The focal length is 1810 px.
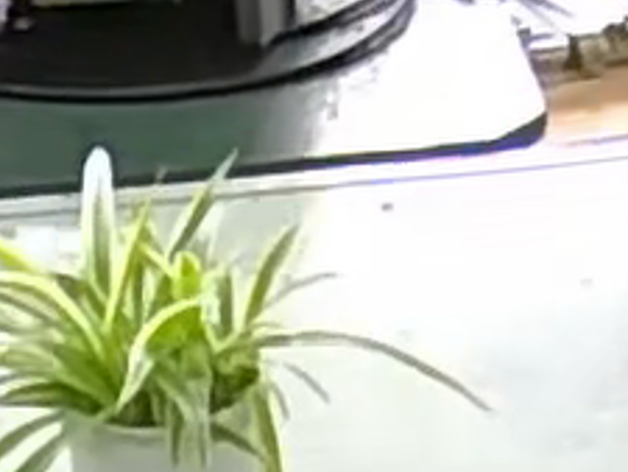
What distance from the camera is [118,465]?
2.598 feet

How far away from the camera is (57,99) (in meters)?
1.35

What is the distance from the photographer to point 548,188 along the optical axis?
1.14 meters

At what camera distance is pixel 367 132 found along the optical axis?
4.034ft

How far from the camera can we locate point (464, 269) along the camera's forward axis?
3.441ft

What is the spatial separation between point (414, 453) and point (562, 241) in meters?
0.23

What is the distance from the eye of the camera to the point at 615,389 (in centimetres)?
94.4

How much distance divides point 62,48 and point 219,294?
570mm

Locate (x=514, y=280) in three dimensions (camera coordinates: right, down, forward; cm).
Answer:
(11.1, 2.4, 103.9)

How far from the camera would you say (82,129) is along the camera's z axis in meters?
1.28

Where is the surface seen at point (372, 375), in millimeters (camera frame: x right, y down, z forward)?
(29, 71, 940)

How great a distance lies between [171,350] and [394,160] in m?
0.46

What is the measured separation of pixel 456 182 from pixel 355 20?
11.07 inches

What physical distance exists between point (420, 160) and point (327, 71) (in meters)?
0.15

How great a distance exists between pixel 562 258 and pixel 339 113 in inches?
9.86

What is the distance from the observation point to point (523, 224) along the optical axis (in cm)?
109.2

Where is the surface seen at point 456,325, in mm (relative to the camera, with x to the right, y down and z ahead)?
(76, 48, 1002)

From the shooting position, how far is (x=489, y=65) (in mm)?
1292
